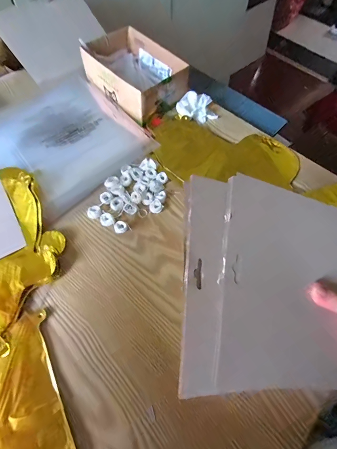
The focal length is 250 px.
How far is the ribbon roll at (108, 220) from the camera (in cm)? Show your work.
Edge pixels: (99, 220), (114, 220)
Physical span ≈ 2.3 cm
Apparent span = 114 − 99 = 15 px
Depth = focal length × physical span ÷ apparent span = 250 × 2.3 ÷ 15 = 38.3 cm
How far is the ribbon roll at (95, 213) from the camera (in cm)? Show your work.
Edge pixels: (86, 212), (102, 212)
Physical span ≈ 2.5 cm
Apparent span = 102 − 86 = 16 px
Depth = focal length × physical span ÷ apparent span = 250 × 2.5 ÷ 16 = 39.1 cm
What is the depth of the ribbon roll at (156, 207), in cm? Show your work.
Edge pixels: (160, 202), (150, 212)
Physical span ≈ 2.3 cm
Apparent span = √((160 − 150)² + (212 − 202)²) = 14 px
Depth = focal length × physical span ÷ apparent span = 250 × 2.3 ÷ 14 = 41.1 cm
